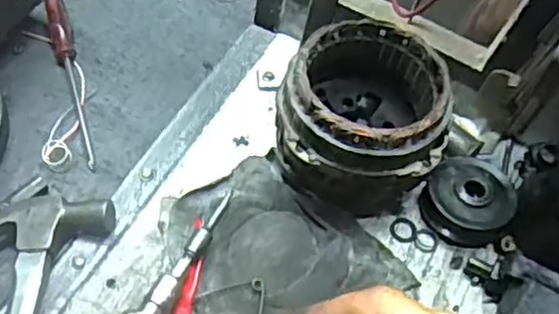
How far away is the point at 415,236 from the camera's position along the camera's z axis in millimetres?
587

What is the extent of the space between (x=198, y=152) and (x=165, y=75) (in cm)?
13.0

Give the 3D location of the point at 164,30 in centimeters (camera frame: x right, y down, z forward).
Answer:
(-13.2, -14.6, 72.9)

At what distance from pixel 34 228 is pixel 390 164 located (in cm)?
29.3

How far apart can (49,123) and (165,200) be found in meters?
0.161

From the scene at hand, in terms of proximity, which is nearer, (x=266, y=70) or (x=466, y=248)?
(x=466, y=248)

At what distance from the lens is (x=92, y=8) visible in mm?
728

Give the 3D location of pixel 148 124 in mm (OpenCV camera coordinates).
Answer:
(-135, -33, 655)

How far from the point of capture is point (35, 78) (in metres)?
0.657

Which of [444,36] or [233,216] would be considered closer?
[233,216]

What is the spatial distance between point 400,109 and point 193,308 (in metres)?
0.245

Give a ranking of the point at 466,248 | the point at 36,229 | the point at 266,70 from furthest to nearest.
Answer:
1. the point at 266,70
2. the point at 466,248
3. the point at 36,229

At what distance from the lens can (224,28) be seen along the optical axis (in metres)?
0.746

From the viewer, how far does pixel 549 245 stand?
0.559m

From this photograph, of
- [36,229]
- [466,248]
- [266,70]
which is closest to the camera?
[36,229]

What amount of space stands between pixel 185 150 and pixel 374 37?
0.197 metres

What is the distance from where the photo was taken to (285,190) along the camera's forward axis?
580 mm

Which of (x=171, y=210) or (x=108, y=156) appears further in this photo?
(x=108, y=156)

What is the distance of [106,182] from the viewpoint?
610mm

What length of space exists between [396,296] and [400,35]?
337 millimetres

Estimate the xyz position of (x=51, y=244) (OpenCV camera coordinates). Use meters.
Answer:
(-0.191, 0.074, 0.525)

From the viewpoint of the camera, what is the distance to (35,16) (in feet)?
2.264

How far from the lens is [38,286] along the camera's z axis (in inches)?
19.86
